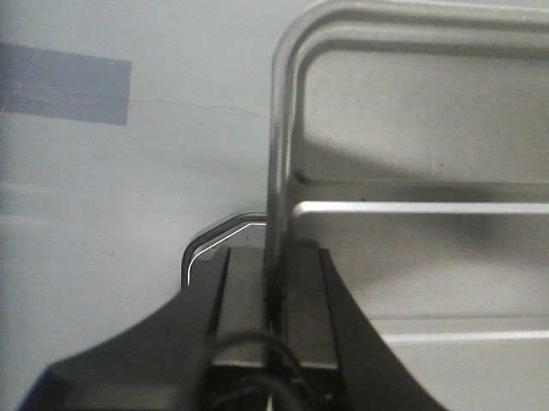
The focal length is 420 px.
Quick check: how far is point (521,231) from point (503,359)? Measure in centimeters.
5 cm

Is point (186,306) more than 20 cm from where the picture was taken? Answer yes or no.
no

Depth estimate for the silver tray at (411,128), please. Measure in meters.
0.14 m

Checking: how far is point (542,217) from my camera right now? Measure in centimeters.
15 cm

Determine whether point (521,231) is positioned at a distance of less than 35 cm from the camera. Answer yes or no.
yes

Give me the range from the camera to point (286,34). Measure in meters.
0.12 m

